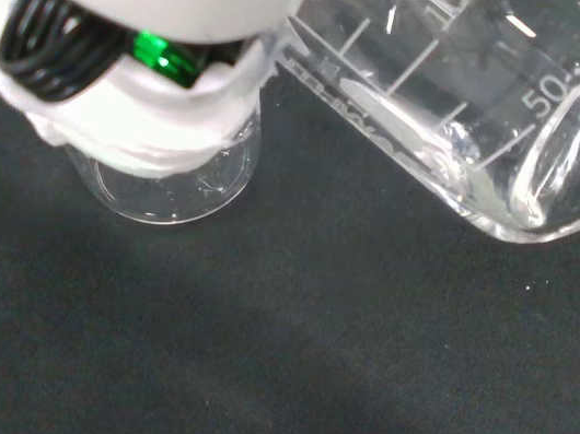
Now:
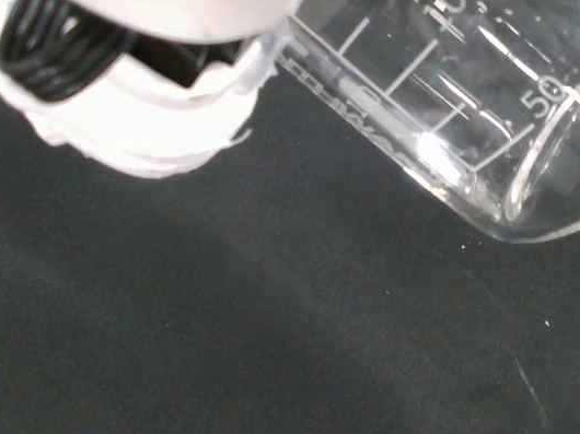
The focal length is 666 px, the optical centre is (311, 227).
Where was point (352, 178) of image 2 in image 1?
[393, 230]
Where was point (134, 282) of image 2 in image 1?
[171, 360]
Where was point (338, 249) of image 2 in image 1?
[385, 305]
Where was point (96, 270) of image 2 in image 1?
[133, 352]
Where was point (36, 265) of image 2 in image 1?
[74, 352]
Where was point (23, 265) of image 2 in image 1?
[61, 354]
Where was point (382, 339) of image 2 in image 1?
[447, 398]
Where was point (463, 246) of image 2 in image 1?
[527, 287]
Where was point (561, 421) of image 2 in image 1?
out of view
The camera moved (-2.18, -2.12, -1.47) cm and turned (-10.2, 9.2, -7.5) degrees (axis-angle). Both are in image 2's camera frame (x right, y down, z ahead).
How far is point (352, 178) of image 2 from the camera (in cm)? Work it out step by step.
Same point in image 1: (393, 230)
Lens distortion: small
With the camera's turn undone = (393, 230) rotated by (10.2, -9.2, 7.5) degrees = (293, 115)
Disparity in y = 115 − 178 = -63 px
Pixels from centre = 115 − 227 = -112 px
Depth = (focal length × move down − pixels from centre × move ahead) ÷ disparity = (666 × (-2.12) − (-112) × (-1.47)) ÷ (-63) = (-1411.92 − 164.64) ÷ (-63) = -1576.56 ÷ (-63) = 25.0 cm
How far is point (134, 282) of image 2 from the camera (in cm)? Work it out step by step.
Same point in image 1: (171, 360)
Lens distortion: small
With the camera's turn undone = (171, 360) rotated by (10.2, -9.2, 7.5) degrees = (49, 216)
Disparity in x = 49 − 134 = -85 px
Pixels from centre = 49 − 311 = -262 px
Depth = (focal length × move right − pixels from centre × move ahead) ÷ disparity = (666 × (-2.18) − (-262) × (-1.47)) ÷ (-85) = (-1451.88 − 385.14) ÷ (-85) = -1837.02 ÷ (-85) = 21.6 cm
